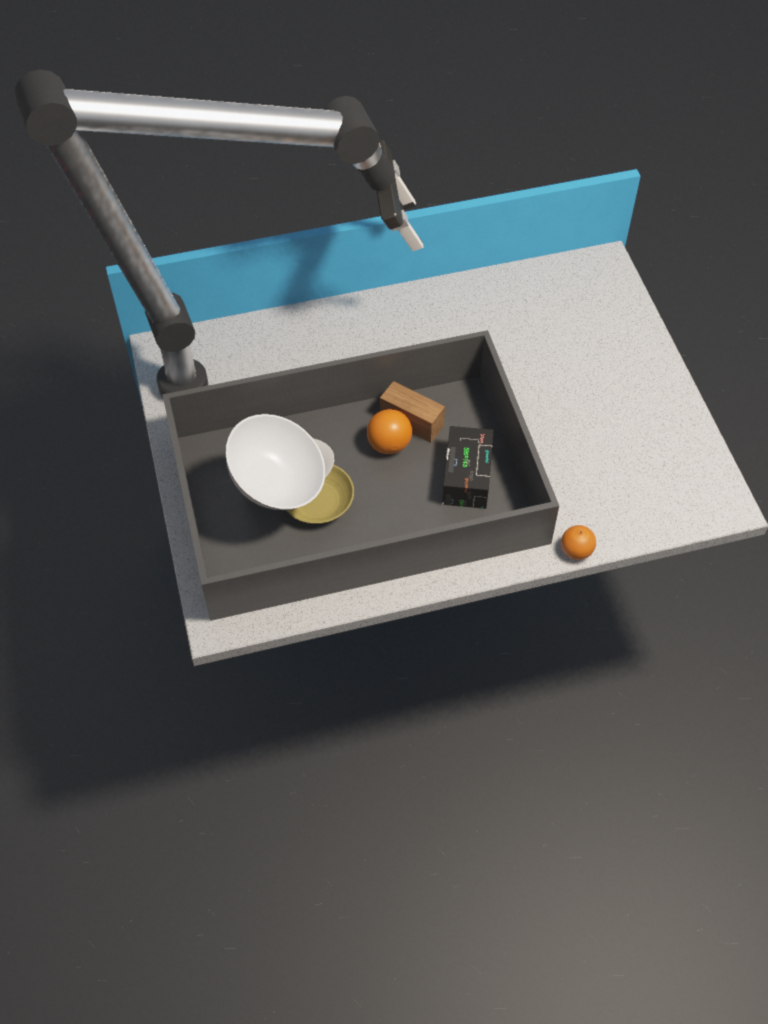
From the camera's viewpoint, the farther of the spot at pixel 494,656 and the bowl at 274,462 is the spot at pixel 494,656.
The scene depth at the block at 415,410 is 2.24 meters.
The distance from the camera to the box at 468,467 comes out to 2.17 meters.
The distance from the camera to the spot at pixel 313,118 comes out to 1.91 meters.
The spot at pixel 626,550 sits 2.15 meters from the camera.
In camera coordinates, the spot at pixel 49,700 has a depth of 2.75 meters.
Of the spot at pixel 391,487 and the spot at pixel 383,821, the one farther from the camera is the spot at pixel 383,821.
